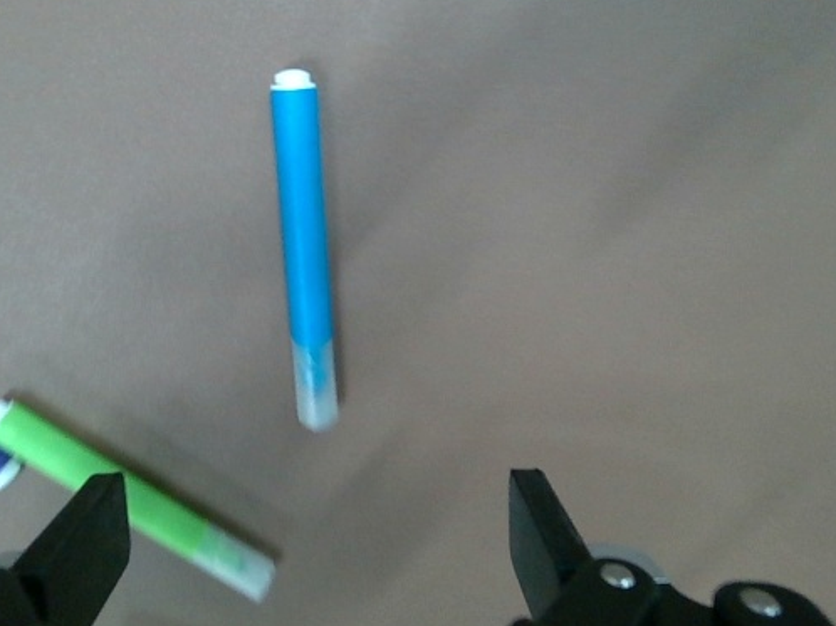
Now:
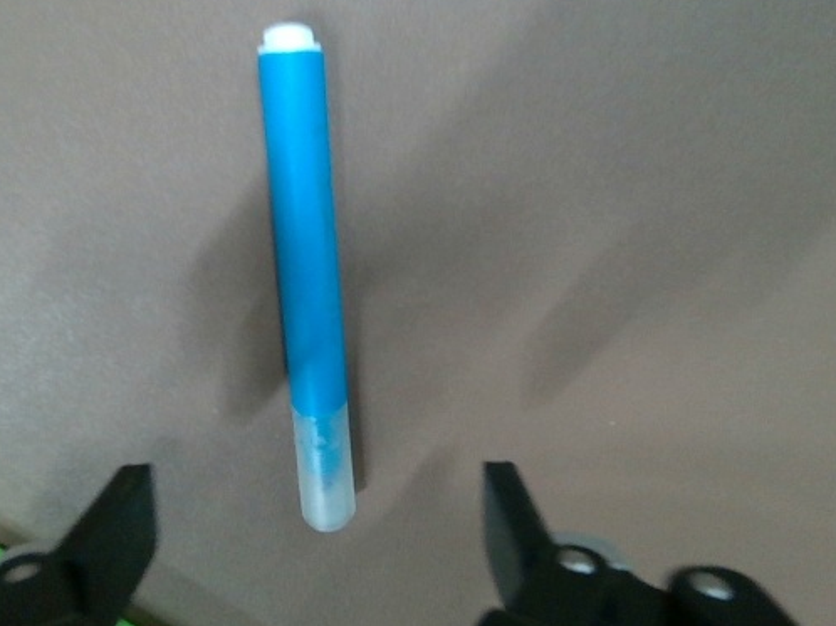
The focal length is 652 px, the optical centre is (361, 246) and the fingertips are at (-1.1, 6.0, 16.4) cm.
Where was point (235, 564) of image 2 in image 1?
[249, 455]
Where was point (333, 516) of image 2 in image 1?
[321, 418]
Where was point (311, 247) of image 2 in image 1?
[307, 231]
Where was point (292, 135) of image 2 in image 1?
[294, 149]
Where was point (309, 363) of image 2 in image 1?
[305, 309]
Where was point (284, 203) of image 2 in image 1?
[288, 200]
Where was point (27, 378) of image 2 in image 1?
[100, 318]
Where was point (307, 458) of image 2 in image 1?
[302, 376]
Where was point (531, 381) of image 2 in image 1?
[479, 335]
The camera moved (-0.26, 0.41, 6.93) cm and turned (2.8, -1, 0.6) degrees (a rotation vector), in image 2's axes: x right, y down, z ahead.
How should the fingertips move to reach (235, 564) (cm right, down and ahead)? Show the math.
Match in image 1: (249, 455)
Lens distortion: small
With the camera's turn undone = (249, 455) rotated by (-2.8, 1, -0.6) degrees = (261, 491)
Shift in y = 491 - 564 = -73 px
Pixels from centre = 491 - 246 = 245 px
Depth = (focal length * move down - pixels from centre * move ahead) / shift = (652 * 0.41 - 245 * 6.93) / (-73) = (267.32 - 1697.85) / (-73) = -1430.53 / (-73) = 19.6 cm
Right of the camera = (x - centre x) * depth / focal length = (235 - 361) * 19.6 / 652 = -3.8 cm
Down from the camera = (y - centre y) * depth / focal length = (564 - 246) * 19.6 / 652 = 9.6 cm
Offset = (right, down, depth) - fingertips = (-3.8, 9.6, 19.6) - (-1.1, 6.0, 16.4) = (-2.7, 3.6, 3.2) cm
Between the fingers? no
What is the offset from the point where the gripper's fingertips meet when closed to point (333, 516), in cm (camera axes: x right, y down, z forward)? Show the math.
Match in image 1: (321, 418)
Lens distortion: small
With the camera's turn undone = (321, 418) rotated by (-2.8, 1, -0.6) degrees = (334, 453)
Shift in y = 453 - 516 = -63 px
Pixels from centre = 453 - 246 = 207 px
Depth = (focal length * move down - pixels from centre * move ahead) / shift = (652 * 0.41 - 207 * 6.93) / (-63) = (267.32 - 1434.51) / (-63) = -1167.19 / (-63) = 18.5 cm
Right of the camera = (x - centre x) * depth / focal length = (333 - 361) * 18.5 / 652 = -0.8 cm
Down from the camera = (y - centre y) * depth / focal length = (516 - 246) * 18.5 / 652 = 7.7 cm
Offset = (right, down, depth) - fingertips = (-0.8, 7.7, 18.5) - (-1.1, 6.0, 16.4) = (0.3, 1.7, 2.1) cm
Between the fingers? no
